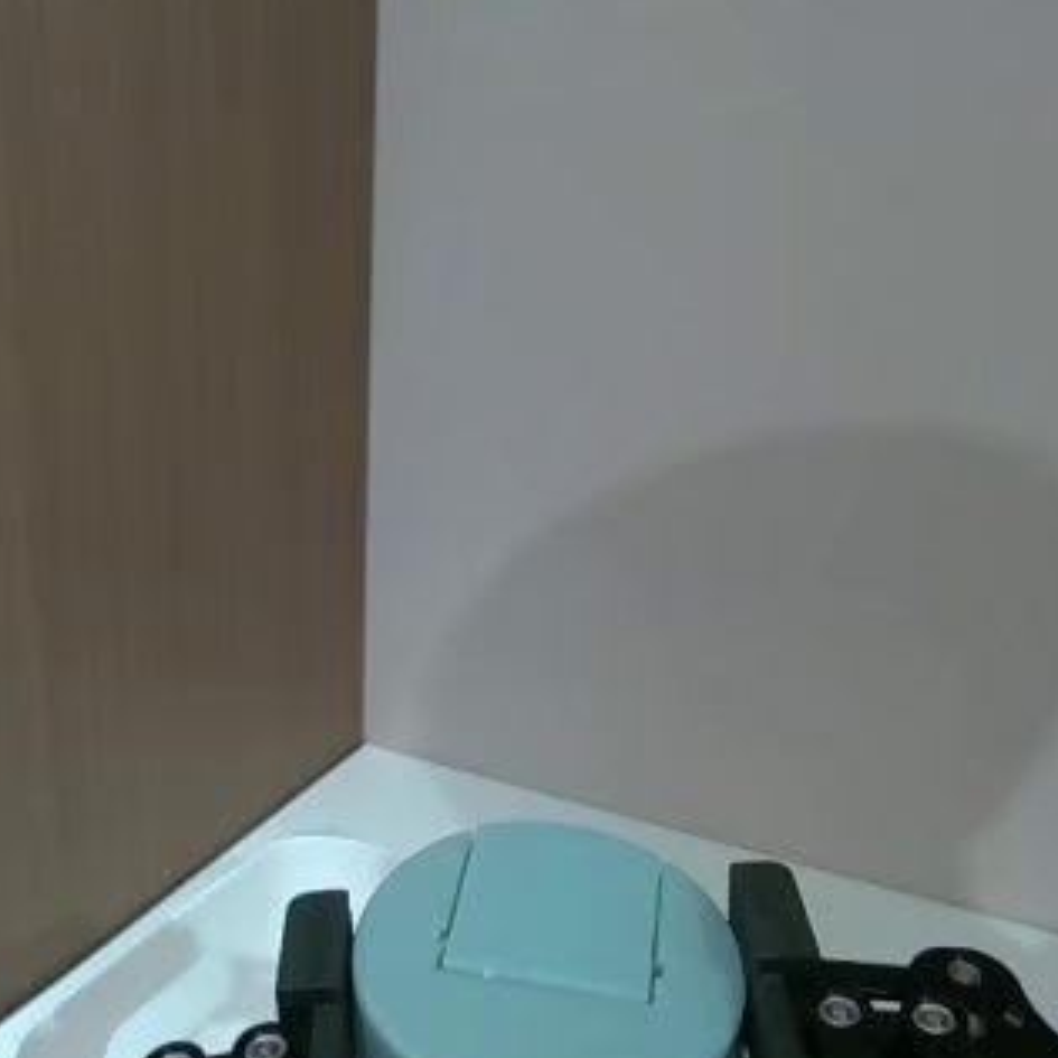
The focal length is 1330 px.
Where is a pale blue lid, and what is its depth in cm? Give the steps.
Location: (535, 1002)
Opposite edges: (359, 1019), (745, 1009)
Size in pixels = √((745 − 359)² + (1019 − 1009)²) = 386 px
True size ≈ 4.8 cm
Depth = focal length × true size / size in pixels = 1330 × 4.8 / 386 = 16.5 cm
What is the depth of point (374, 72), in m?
0.78
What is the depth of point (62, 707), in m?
0.65
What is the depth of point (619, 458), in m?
0.78
